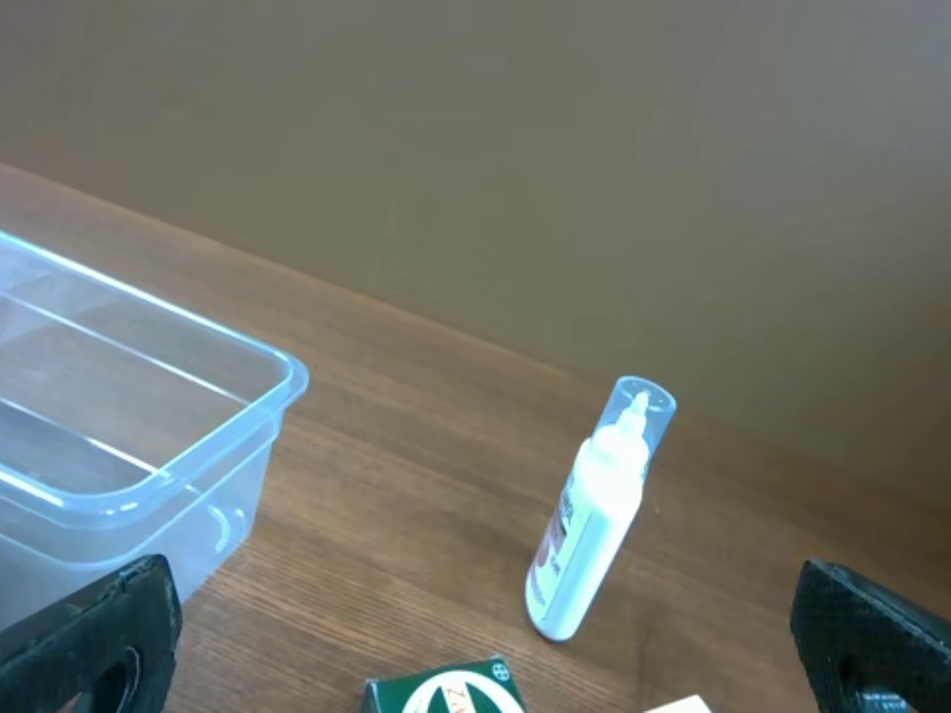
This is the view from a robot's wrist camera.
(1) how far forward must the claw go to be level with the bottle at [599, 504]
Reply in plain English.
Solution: Moving straight along its axis, the tool tip reaches the level of the bottle at [599, 504] after 169 millimeters.
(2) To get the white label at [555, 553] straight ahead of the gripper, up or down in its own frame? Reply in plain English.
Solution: To aim directly at the white label at [555, 553], the end effector must shift, in its own frame, down.
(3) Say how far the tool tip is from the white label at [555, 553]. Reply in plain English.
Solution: From the end effector fingertips to the white label at [555, 553] it is 239 millimeters.
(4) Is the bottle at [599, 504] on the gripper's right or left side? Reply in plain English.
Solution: With the gripper as reference, the bottle at [599, 504] sits to the right.
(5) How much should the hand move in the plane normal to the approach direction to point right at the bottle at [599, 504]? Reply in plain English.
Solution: The sideways and vertical offset from the gripper's axis to the bottle at [599, 504] is 43 millimeters right and 114 millimeters down.
